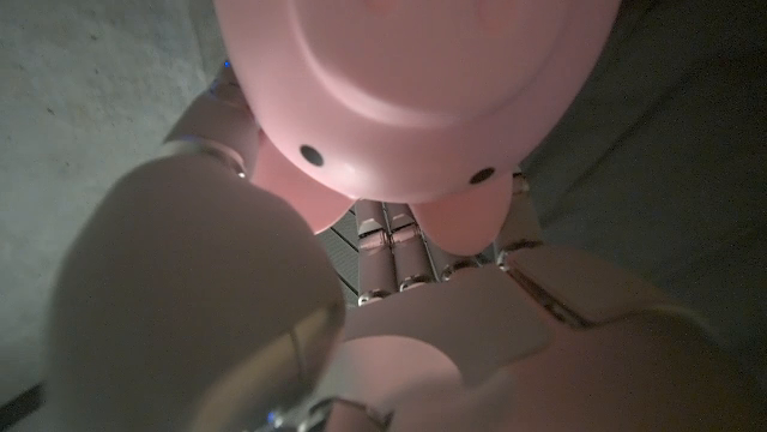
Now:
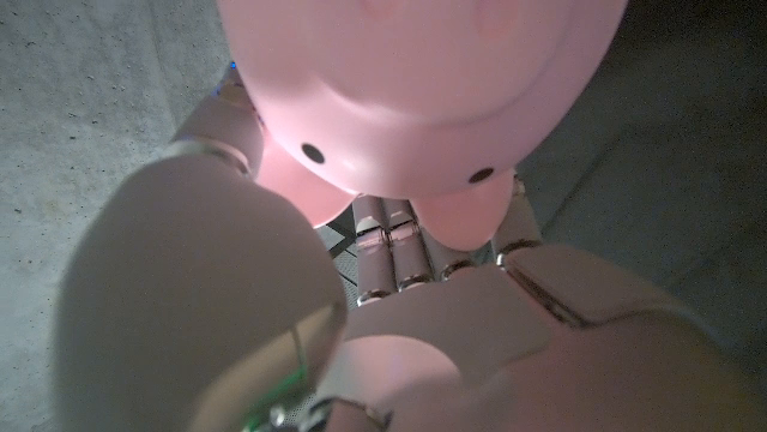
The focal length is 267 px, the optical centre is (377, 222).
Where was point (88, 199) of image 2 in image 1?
[114, 107]
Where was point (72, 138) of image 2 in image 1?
[93, 38]
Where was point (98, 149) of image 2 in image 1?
[120, 53]
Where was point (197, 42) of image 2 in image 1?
out of view
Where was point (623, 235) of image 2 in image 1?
[674, 190]
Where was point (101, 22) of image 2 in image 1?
out of view
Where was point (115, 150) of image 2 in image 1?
[136, 57]
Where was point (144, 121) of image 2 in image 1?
[163, 26]
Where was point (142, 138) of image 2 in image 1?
[162, 46]
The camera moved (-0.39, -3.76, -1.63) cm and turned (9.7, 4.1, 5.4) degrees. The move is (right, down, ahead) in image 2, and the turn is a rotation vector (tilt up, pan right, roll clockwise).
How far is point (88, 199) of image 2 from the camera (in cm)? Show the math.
In image 1: (114, 107)
Lens distortion: small, but non-square pixels can throw off triangulation
Depth by eye: about 71.4 cm
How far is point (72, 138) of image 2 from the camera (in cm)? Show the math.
In image 1: (93, 38)
Lens distortion: small, but non-square pixels can throw off triangulation
Depth by eye: about 64.7 cm
